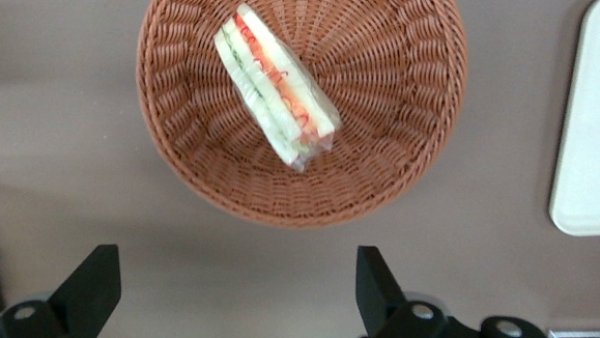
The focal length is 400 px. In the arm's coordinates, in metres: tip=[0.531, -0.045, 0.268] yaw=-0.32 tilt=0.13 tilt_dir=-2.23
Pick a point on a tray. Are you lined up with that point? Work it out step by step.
Tray: at (578, 129)
Where the gripper would land: (262, 133)
Error right in the picture ~ 0.323 m
Error up in the picture ~ -0.031 m
Picture right, in the arm's axes = (cos(yaw), sin(yaw)) = (cos(-0.32), sin(-0.32)) = (0.949, -0.315)
Picture up, in the arm's axes = (-sin(yaw), cos(yaw)) = (0.315, 0.949)
Move = error right * picture right + error up * picture up = 0.323 * (0.949, -0.315) + (-0.031) * (0.315, 0.949) = (0.297, -0.131) m
Target = tip + move = (0.531, -0.045) + (0.297, -0.131) = (0.828, -0.176) m
Distance to move = sqrt(0.297**2 + (-0.131)**2) = 0.325 m
Lined up (within 0.02 m)? 0.325 >= 0.02, so no
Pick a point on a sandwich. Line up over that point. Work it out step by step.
Sandwich: at (274, 91)
Where the gripper would land: (262, 133)
Error right in the picture ~ 0.008 m
Error up in the picture ~ 0.029 m
Picture right, in the arm's axes = (cos(yaw), sin(yaw)) = (cos(-0.32), sin(-0.32)) = (0.949, -0.315)
Picture up, in the arm's axes = (-sin(yaw), cos(yaw)) = (0.315, 0.949)
Move = error right * picture right + error up * picture up = 0.008 * (0.949, -0.315) + 0.029 * (0.315, 0.949) = (0.017, 0.025) m
Target = tip + move = (0.531, -0.045) + (0.017, 0.025) = (0.548, -0.020) m
Distance to move = sqrt(0.017**2 + 0.025**2) = 0.030 m
Lined up before moving (within 0.02 m)? 0.030 >= 0.02, so no
